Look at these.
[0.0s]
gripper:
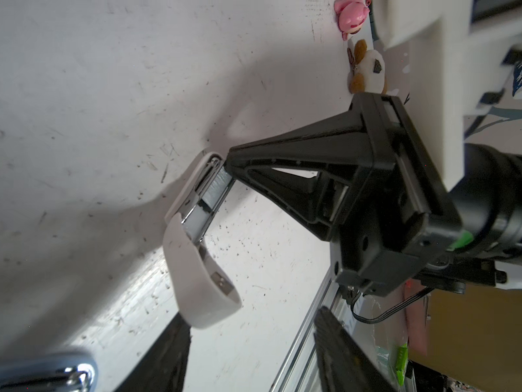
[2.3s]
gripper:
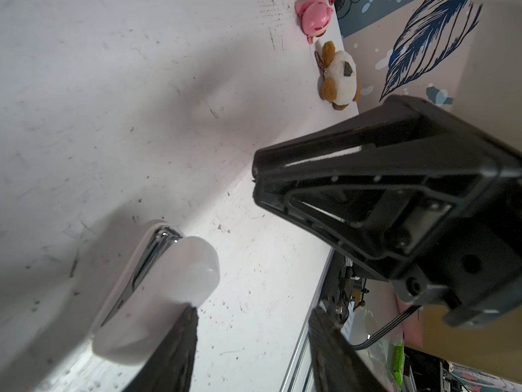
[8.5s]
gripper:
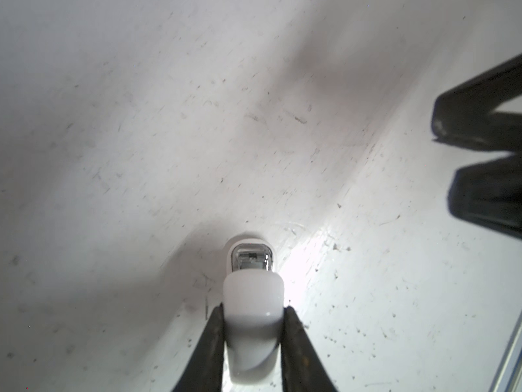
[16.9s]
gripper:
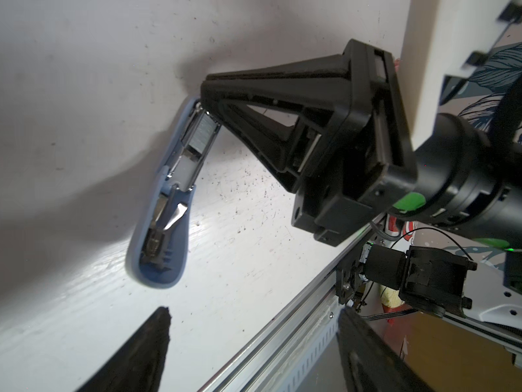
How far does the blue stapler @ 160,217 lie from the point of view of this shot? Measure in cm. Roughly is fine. 12 centimetres
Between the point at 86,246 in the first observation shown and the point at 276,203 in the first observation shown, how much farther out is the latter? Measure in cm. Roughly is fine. 4 centimetres
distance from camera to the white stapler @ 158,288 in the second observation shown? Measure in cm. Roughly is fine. 9 centimetres
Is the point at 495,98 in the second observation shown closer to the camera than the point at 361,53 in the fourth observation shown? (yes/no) Yes
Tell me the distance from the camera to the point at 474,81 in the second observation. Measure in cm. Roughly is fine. 10 centimetres
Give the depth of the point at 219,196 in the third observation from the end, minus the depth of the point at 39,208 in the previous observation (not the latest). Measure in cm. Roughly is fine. 6 centimetres
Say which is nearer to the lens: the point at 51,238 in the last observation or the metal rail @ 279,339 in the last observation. The point at 51,238 in the last observation
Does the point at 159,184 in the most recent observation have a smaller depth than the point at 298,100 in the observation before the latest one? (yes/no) Yes
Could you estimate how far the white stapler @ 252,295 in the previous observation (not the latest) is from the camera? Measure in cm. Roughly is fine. 9 centimetres
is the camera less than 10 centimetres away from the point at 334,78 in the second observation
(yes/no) No
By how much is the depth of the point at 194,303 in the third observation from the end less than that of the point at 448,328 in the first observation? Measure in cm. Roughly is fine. 71 centimetres
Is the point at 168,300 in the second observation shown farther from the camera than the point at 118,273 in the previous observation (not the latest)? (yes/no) No
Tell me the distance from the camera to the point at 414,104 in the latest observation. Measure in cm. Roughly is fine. 9 centimetres
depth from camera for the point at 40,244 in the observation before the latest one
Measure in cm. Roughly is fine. 11 centimetres
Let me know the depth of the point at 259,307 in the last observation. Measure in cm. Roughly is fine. 23 centimetres
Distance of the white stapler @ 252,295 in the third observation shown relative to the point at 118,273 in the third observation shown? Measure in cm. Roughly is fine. 8 centimetres
